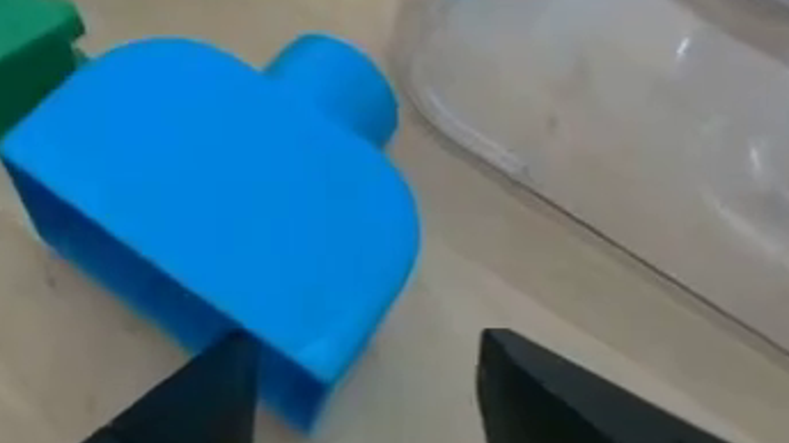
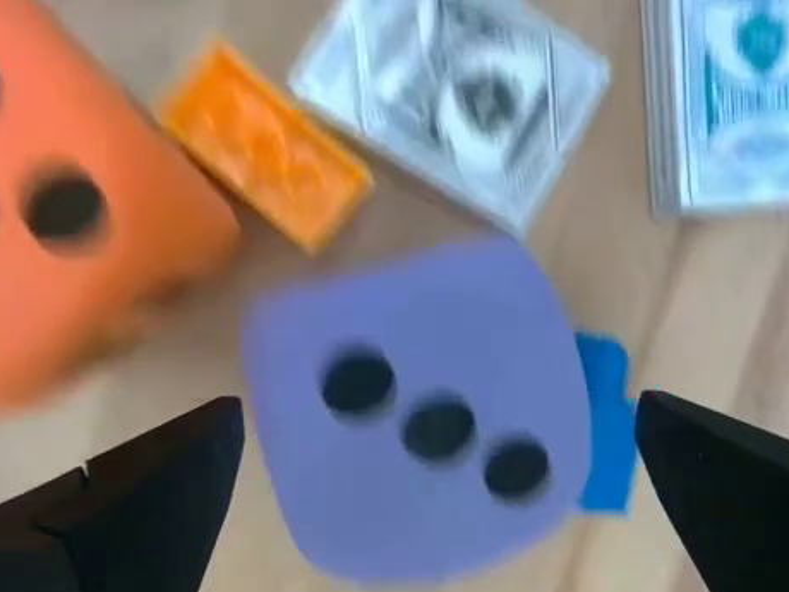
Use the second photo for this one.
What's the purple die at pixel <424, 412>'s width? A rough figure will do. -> 3 in
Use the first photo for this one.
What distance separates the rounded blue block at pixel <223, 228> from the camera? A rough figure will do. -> 4 in
